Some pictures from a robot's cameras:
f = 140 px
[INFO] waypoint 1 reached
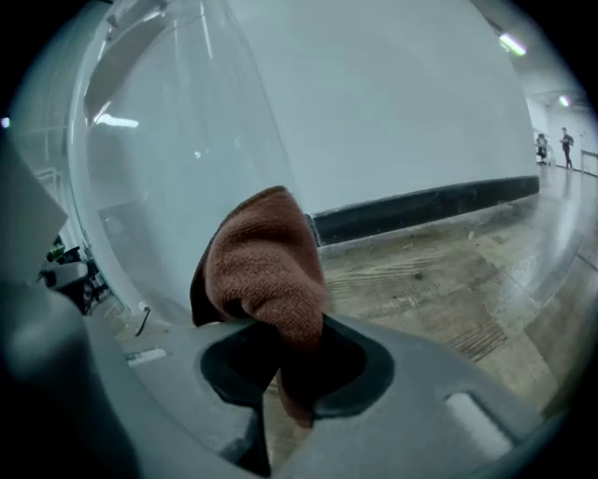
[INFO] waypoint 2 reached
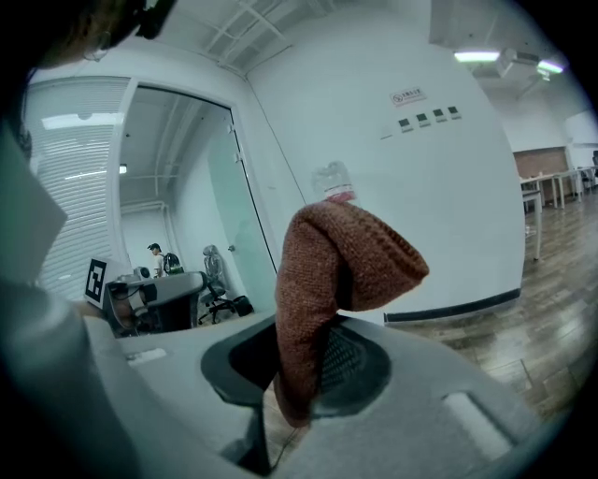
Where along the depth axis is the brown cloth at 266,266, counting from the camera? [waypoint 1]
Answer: about 7.3 centimeters
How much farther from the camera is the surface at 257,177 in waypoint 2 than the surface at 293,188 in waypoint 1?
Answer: 76.5 centimeters
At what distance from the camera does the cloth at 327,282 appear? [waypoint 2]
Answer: about 7.3 centimeters
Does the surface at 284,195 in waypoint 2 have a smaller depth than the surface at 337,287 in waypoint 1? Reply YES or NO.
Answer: NO
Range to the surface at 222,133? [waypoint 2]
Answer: about 126.7 centimeters
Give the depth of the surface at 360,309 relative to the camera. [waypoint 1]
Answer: about 19.4 centimeters
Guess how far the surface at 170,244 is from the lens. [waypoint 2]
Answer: about 328.9 centimeters
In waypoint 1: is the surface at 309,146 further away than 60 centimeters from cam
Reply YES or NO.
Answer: NO
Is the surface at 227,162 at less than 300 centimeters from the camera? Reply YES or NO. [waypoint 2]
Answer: YES
